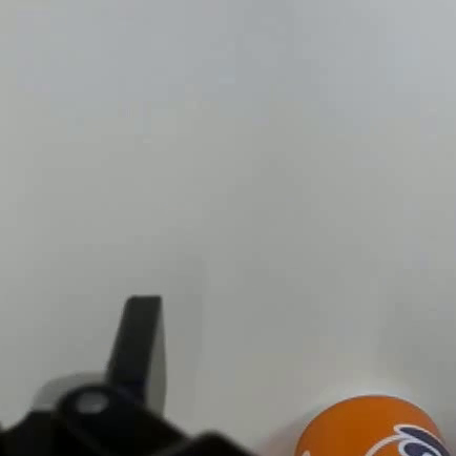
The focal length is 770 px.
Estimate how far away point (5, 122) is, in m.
0.252
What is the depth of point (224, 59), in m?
0.249
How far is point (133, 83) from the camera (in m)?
0.250
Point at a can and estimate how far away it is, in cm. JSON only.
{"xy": [372, 444], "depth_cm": 25.7}
